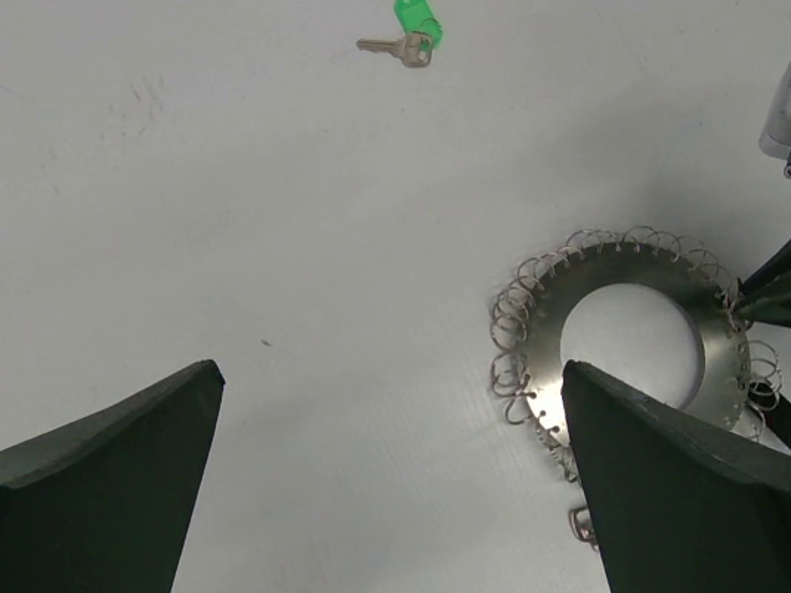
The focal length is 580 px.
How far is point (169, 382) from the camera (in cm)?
12.6
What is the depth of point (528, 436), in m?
0.346
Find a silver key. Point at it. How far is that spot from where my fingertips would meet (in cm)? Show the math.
Where the fingertips would meet: pixel (388, 373), depth ≈ 14.9 cm
Silver key: pixel (413, 49), depth ≈ 39.8 cm
Forward = object depth - fingertip depth = 39.8 - 14.9 = 24.9 cm
Right of the fingertips ≈ 1.4 cm
Down from the fingertips ≈ -19.4 cm
Distance = √(forward² + right² + down²) = √(24.9² + 1.4² + (-19.4)²) = 31.6 cm
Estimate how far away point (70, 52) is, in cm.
41.8
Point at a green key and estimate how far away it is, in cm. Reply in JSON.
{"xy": [413, 9], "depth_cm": 40.3}
